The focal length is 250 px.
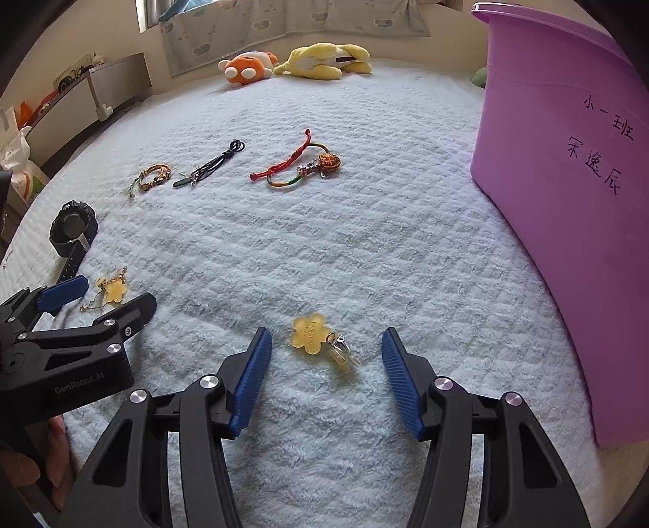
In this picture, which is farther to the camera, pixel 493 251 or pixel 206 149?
pixel 206 149

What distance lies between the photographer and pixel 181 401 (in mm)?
63

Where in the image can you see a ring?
(310, 335)

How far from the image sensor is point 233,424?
0.06 metres

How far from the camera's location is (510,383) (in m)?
0.10

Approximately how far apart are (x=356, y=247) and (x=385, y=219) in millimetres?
35

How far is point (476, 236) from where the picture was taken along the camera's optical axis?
0.16 meters

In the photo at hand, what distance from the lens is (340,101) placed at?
337 millimetres

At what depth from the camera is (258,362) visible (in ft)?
0.32

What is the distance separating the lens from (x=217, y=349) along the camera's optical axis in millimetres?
117

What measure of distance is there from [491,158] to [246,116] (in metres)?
0.33

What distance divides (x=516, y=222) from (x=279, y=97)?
0.43 metres

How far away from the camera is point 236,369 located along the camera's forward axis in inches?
3.37

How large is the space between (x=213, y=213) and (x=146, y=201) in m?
0.10

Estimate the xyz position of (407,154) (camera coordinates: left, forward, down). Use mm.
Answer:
(-87, 232, -130)

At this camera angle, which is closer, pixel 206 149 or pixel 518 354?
pixel 518 354

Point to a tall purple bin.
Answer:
(568, 203)

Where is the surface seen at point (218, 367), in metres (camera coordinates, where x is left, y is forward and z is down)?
(0.054, 0.112, 0.045)

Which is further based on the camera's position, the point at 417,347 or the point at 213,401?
the point at 417,347
